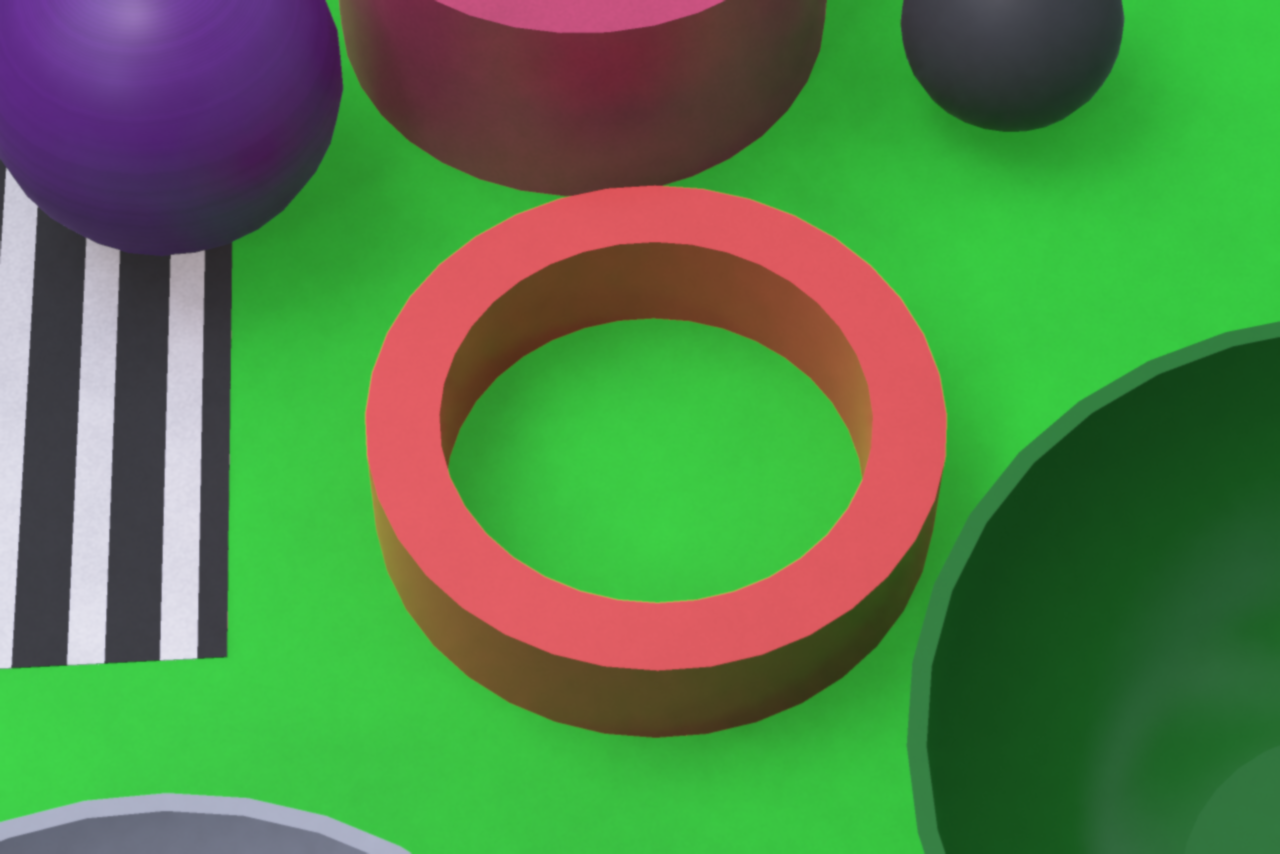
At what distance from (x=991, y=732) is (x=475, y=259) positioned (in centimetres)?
13.2

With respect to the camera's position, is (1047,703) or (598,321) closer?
(1047,703)

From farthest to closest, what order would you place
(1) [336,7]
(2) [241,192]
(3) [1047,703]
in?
1. (1) [336,7]
2. (2) [241,192]
3. (3) [1047,703]

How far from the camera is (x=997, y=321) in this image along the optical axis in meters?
0.578

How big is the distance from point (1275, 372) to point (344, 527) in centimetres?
16.7

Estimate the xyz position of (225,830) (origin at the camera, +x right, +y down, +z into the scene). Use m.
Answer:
(-0.064, 0.062, 0.474)

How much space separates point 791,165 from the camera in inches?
23.55

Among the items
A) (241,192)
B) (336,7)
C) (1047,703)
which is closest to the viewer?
(1047,703)

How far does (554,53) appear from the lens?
0.558m

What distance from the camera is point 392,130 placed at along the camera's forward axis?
1.976 feet

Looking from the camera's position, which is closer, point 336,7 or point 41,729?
point 41,729

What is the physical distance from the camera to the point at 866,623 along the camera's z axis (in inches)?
20.71

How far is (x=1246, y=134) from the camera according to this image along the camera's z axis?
0.603 meters

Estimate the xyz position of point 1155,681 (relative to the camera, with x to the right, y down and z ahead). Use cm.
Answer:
(8.8, 4.3, 52.2)

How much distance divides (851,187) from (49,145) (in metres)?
0.155

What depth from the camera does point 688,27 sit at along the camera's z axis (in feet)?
1.833

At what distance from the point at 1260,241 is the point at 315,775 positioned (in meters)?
0.209

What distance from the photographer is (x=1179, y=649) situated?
52.4cm

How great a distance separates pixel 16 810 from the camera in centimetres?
52.0

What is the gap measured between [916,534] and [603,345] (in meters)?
0.081

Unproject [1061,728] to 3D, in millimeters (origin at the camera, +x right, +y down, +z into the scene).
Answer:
(70, 50, 510)

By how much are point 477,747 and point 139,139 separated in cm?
12.1
